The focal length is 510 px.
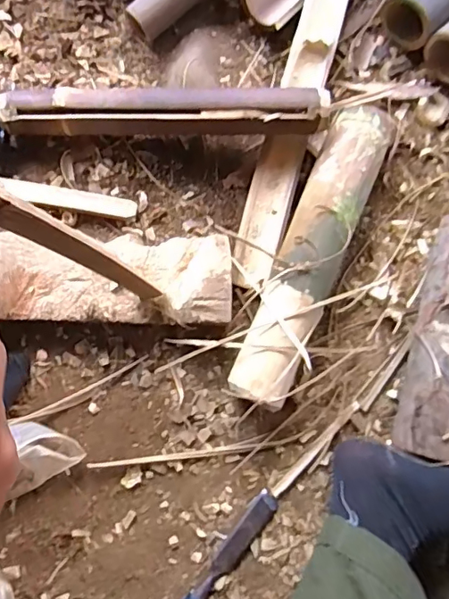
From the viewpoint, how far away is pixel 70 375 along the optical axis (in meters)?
0.59

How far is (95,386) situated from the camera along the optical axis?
1.939 feet

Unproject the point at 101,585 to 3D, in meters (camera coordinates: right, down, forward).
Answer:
(-0.138, 0.305, 0.561)

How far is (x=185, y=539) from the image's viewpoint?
575 mm

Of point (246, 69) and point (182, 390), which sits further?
point (246, 69)

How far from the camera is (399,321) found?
61.5 cm

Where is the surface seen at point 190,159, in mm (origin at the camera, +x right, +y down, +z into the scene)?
(-48, -181, 643)

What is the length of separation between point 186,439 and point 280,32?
54.1 centimetres

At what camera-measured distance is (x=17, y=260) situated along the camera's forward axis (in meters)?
0.56

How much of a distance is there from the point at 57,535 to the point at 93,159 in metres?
0.44

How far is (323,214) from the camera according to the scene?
0.58 metres

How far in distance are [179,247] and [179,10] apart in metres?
0.32

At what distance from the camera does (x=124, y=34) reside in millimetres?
668

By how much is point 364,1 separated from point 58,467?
0.71 metres

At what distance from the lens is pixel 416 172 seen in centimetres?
66.8

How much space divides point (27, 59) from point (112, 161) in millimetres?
189

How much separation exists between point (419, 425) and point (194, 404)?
0.790 feet

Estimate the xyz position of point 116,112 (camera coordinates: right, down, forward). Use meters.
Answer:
(-0.131, -0.222, 0.582)

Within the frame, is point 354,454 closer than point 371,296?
Yes

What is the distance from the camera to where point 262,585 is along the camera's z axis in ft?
1.89

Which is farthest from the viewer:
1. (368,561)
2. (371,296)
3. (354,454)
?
(371,296)

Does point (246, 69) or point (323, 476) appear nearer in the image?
point (323, 476)

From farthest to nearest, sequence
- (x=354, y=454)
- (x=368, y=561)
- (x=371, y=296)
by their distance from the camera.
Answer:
(x=371, y=296), (x=354, y=454), (x=368, y=561)
